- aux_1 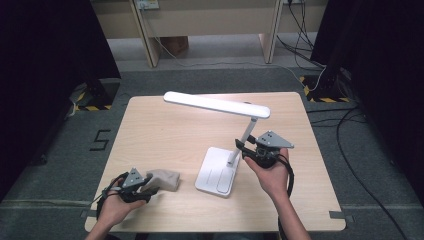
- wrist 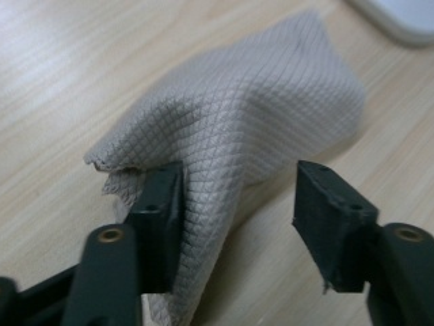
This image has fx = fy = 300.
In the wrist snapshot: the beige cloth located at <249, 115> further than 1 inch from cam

Yes

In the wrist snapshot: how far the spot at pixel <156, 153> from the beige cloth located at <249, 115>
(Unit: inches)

~1.3 inches

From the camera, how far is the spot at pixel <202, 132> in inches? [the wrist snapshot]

~3.5 inches

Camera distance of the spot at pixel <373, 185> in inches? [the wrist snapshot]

~5.2 inches

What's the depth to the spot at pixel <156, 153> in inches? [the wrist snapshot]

~3.8 inches

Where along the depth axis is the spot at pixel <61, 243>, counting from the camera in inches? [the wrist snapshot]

~5.0 inches

